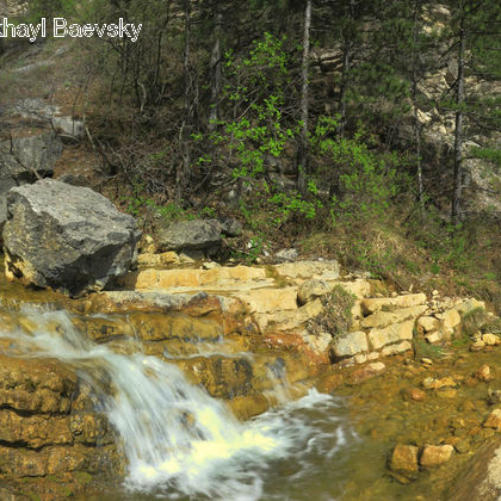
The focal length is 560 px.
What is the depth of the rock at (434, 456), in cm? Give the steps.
Opposite edges: (420, 454), (454, 453)
Actual size ~ 36.9 cm
Apparent size = sqrt((454 - 420)**2 + (454 - 453)**2) = 34 px
Depth = focal length * actual size / apparent size = 560 * 36.9 / 34 = 607.8 cm
